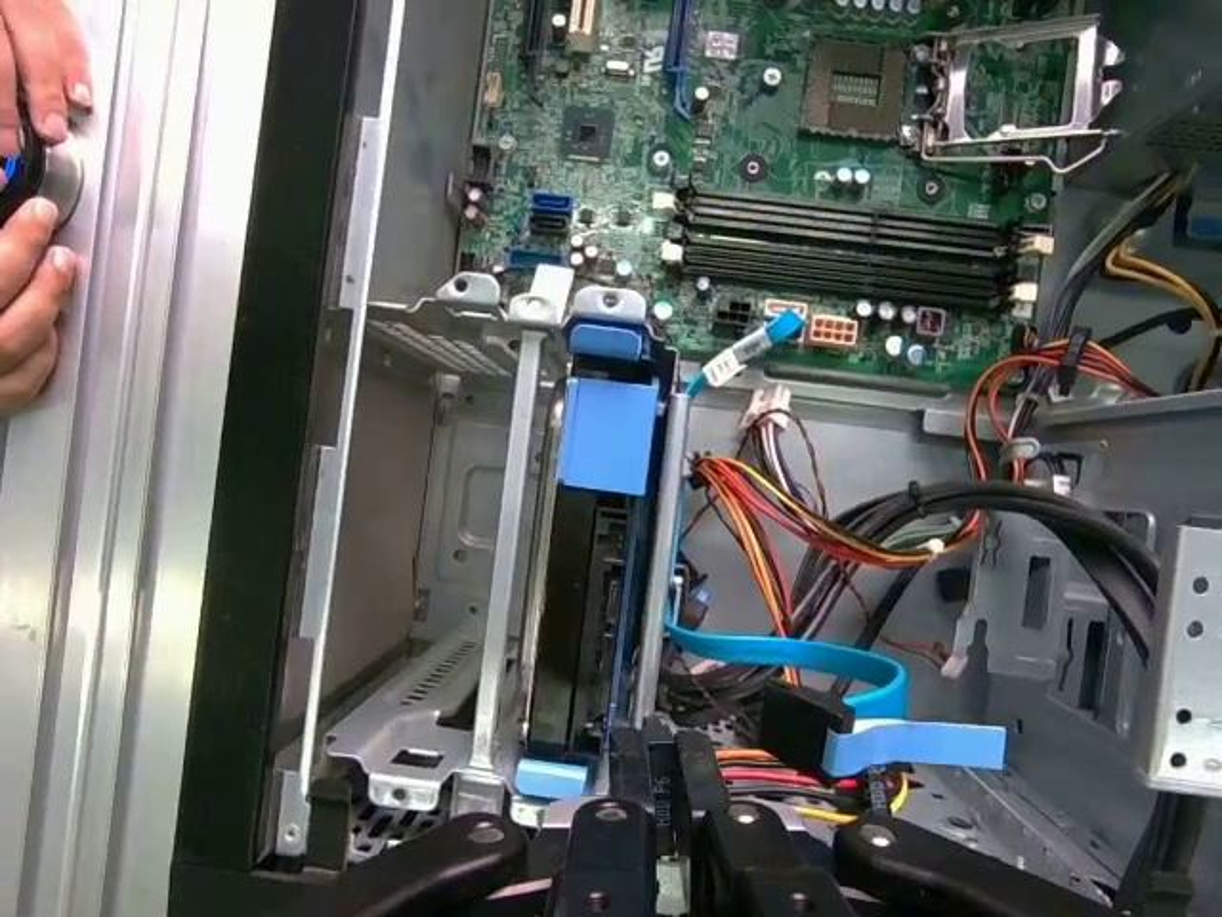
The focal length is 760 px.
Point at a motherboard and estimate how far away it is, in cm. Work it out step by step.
Position in the image: (707, 153)
Opposite edges: (471, 169), (1053, 197)
Span in pixels = √((1053 − 471)² + (197 − 169)²) = 583 px
Physical span ≈ 24.3 cm
Distance from the camera = focal length × physical span ÷ span in pixels = 760 × 24.3 ÷ 583 = 31.7 cm
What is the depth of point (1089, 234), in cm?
32.0
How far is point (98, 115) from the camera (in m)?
0.348
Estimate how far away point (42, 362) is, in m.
0.339
